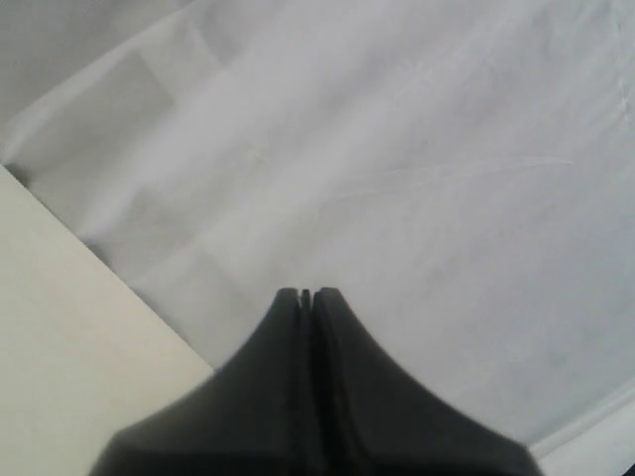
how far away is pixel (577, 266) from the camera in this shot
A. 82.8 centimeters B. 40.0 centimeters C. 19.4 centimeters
A.

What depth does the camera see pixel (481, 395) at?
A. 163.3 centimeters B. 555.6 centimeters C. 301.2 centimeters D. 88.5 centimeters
D.

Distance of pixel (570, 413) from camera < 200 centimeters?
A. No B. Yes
B.

